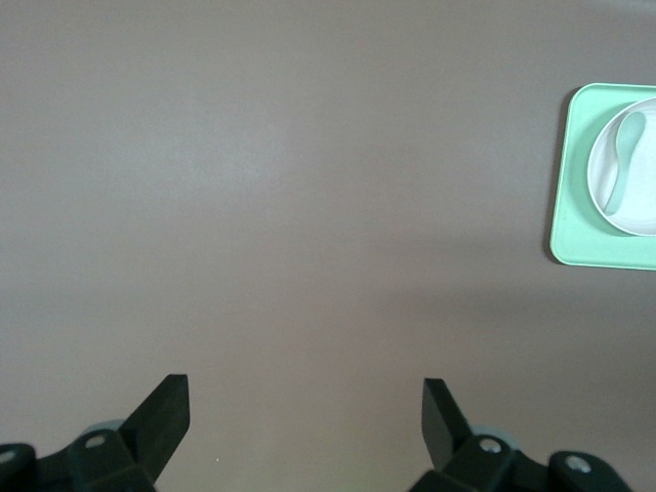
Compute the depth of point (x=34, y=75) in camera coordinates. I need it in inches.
23.3
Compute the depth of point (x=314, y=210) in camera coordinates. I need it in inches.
24.0
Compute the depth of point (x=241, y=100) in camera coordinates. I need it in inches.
23.3
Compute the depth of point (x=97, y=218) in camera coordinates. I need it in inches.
24.4
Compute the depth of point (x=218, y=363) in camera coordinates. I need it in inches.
25.5
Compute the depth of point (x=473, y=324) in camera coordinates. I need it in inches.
24.7
